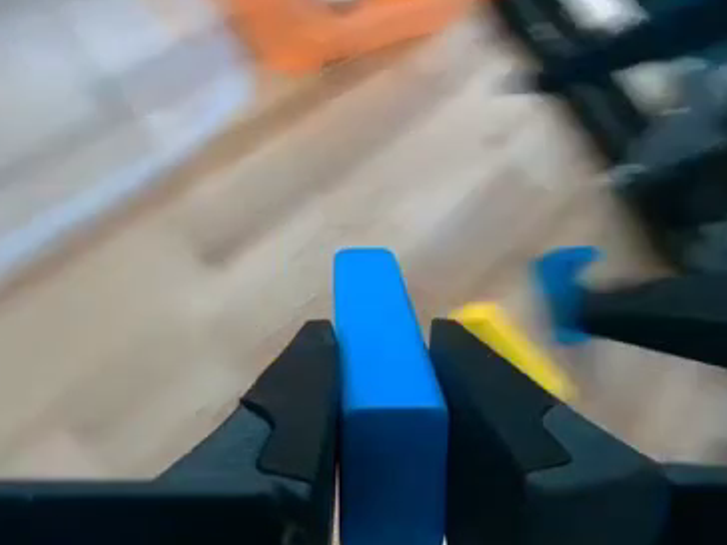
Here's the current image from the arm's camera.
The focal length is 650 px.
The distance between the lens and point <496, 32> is 51.0 centimetres.
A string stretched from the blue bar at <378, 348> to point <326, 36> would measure 29.3 centimetres.
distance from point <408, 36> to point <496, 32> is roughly 10.8 centimetres
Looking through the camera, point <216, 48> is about 36.2 centimetres away.
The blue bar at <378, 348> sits 9.4 centimetres from the camera.
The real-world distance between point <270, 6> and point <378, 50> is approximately 10.0 centimetres.
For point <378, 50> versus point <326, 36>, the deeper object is point <378, 50>.
